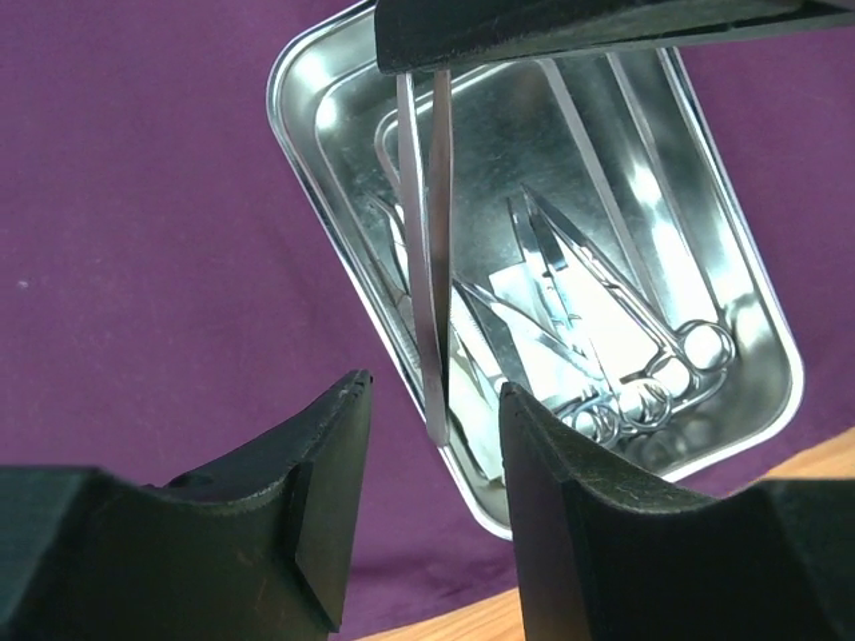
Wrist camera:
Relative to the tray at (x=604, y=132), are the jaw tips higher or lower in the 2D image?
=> Lower
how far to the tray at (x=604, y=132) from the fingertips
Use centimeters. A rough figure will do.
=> 17 centimeters
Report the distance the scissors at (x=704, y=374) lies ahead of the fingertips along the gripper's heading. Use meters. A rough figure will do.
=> 0.07 meters
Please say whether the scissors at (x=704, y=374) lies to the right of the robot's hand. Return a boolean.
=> True
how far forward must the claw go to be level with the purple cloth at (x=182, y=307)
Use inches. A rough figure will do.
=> 4 inches
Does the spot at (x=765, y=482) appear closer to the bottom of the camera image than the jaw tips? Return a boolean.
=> True
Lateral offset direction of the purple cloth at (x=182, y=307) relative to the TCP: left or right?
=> Left
